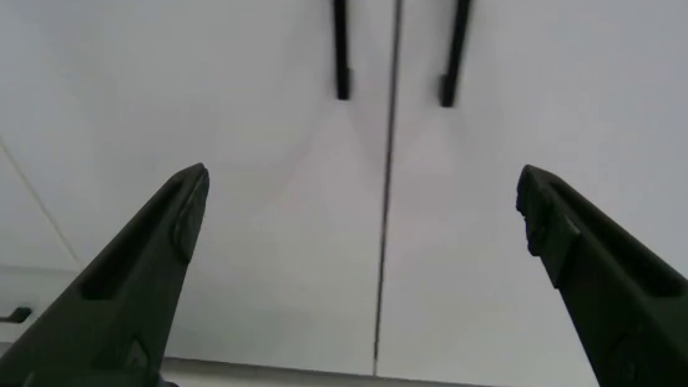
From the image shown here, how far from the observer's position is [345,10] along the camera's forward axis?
0.28 metres

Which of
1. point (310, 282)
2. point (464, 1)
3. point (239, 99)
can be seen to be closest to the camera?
point (464, 1)

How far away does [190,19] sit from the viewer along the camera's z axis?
323 mm

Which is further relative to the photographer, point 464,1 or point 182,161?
point 182,161

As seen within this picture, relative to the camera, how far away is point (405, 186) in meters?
0.40

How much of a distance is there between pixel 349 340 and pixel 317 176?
28.6cm

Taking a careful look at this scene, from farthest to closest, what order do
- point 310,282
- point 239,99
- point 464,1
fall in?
point 310,282
point 239,99
point 464,1

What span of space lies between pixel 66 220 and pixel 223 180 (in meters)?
0.23

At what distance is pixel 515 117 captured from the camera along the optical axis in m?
0.34

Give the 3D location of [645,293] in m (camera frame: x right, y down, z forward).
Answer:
(0.056, 0.019, 0.077)

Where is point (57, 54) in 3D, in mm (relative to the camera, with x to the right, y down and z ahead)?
(-254, -123, 351)

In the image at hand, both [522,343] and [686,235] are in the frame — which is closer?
[686,235]

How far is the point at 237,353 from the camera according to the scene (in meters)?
0.65

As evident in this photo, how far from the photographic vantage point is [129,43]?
1.114 ft

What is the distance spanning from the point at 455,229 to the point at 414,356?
10.03 inches

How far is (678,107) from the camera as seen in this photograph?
31.4cm

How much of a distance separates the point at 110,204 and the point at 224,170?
159 mm

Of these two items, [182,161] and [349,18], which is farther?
[182,161]

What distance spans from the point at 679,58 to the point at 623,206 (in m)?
0.14

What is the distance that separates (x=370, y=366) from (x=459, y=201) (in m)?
0.34

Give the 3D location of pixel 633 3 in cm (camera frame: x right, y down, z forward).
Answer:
(19.5, -12.8, 27.1)

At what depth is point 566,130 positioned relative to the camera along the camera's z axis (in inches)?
13.28

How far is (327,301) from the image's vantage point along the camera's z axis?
535mm
